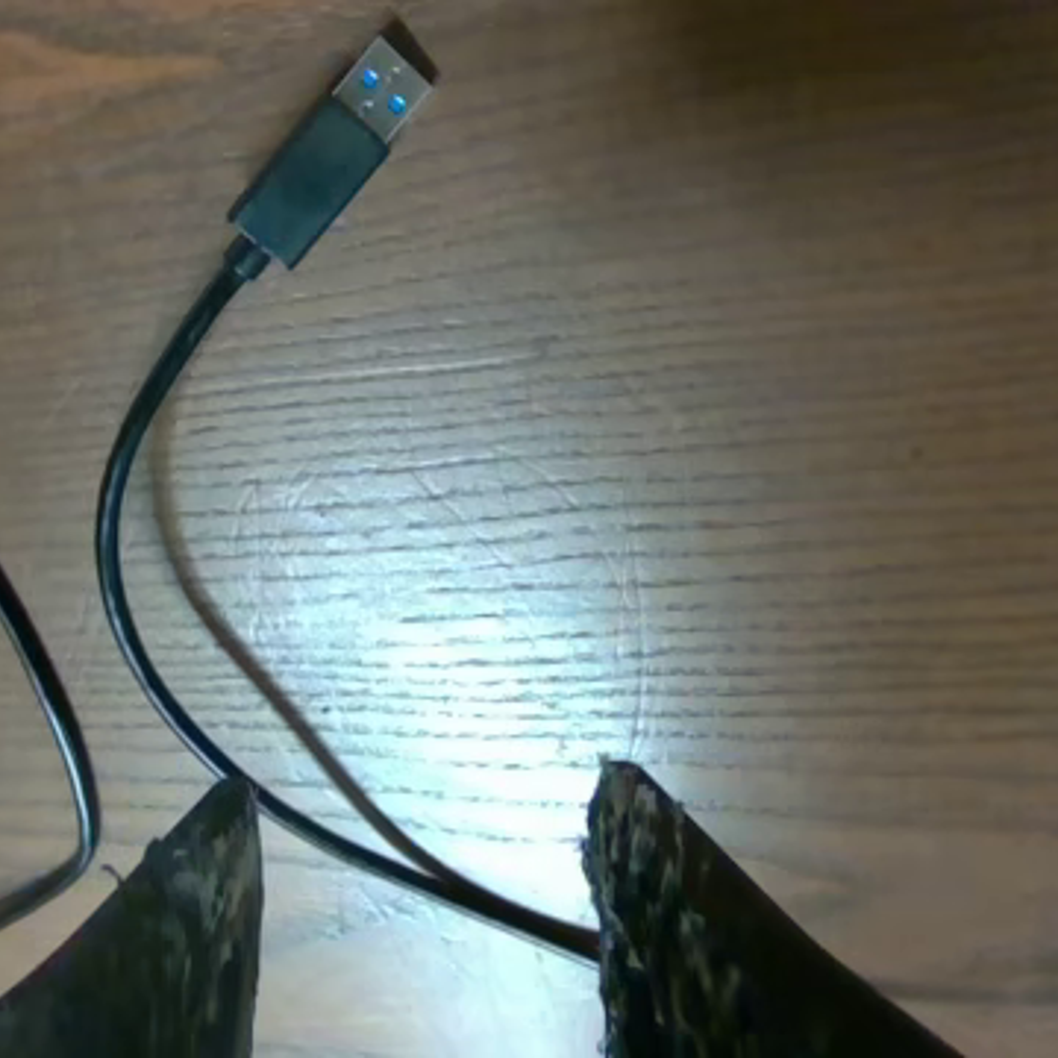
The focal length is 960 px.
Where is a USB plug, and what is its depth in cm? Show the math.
Pixel: (336, 148)
Endpoints: (256, 246), (409, 59)
Apparent size = sqrt((409 - 256)^2 + (246 - 59)^2) = 242 px
True size: about 4.1 cm
Depth = focal length * true size / apparent size = 960 * 4.1 / 242 = 16.3 cm
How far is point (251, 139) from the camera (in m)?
0.17
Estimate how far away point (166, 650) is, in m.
0.21
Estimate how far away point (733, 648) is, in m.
0.19
